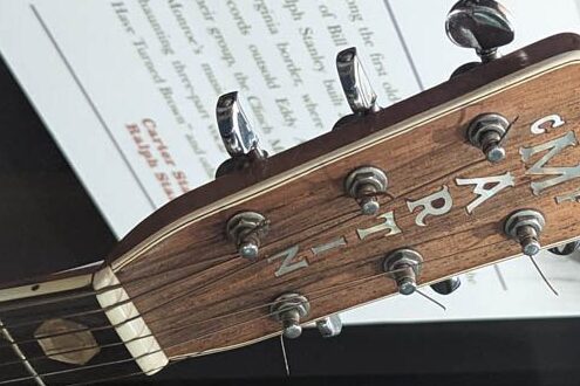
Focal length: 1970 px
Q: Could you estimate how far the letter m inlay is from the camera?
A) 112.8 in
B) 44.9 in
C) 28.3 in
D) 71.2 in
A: C
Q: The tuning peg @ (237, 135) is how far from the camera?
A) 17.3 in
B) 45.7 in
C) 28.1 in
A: C
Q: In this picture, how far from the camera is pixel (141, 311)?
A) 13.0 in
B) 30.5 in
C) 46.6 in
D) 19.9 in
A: B
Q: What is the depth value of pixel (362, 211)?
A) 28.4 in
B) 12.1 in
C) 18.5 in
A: A
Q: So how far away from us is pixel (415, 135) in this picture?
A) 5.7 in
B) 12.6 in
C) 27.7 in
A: C
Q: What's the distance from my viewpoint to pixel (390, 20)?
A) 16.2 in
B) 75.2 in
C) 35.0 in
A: C
